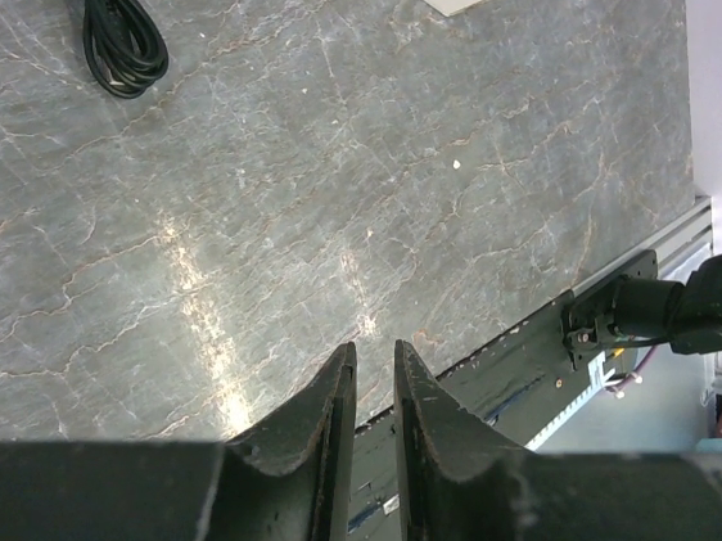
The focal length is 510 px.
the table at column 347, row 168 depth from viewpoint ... 32.4 centimetres
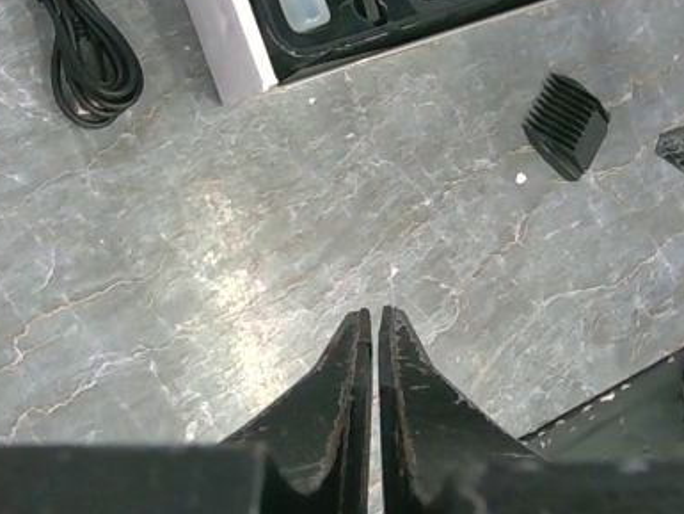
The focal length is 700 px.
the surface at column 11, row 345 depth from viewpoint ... 29.0 centimetres
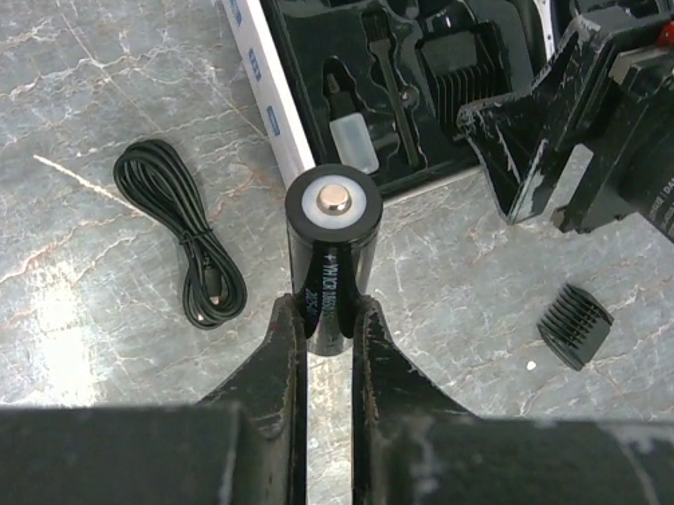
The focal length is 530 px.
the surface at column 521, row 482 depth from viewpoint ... 3.2 centimetres
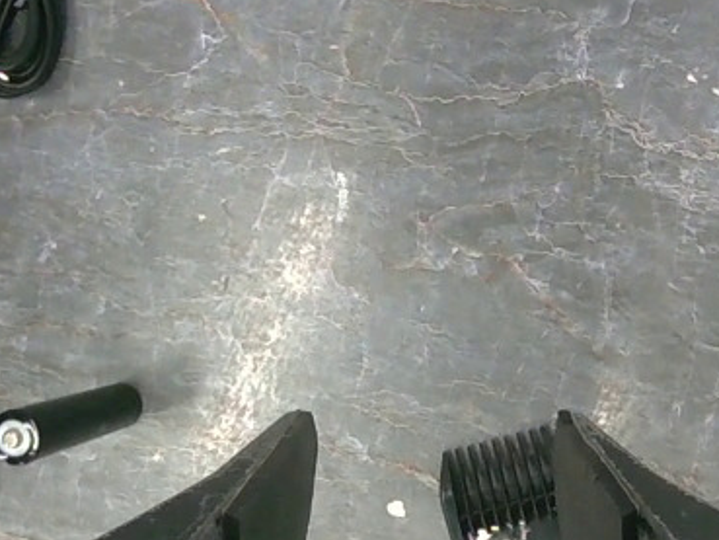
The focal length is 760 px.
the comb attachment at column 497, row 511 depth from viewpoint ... 26.8 centimetres
